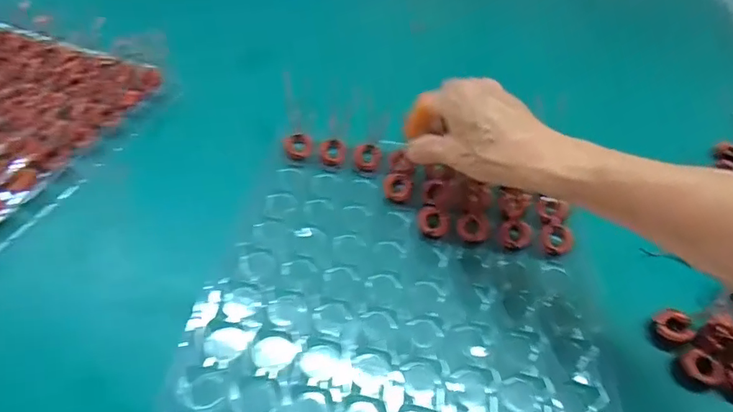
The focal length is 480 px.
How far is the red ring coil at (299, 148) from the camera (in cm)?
45.7
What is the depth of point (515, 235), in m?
0.397
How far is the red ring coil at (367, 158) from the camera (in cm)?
46.0
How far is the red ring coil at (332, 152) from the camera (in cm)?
45.6
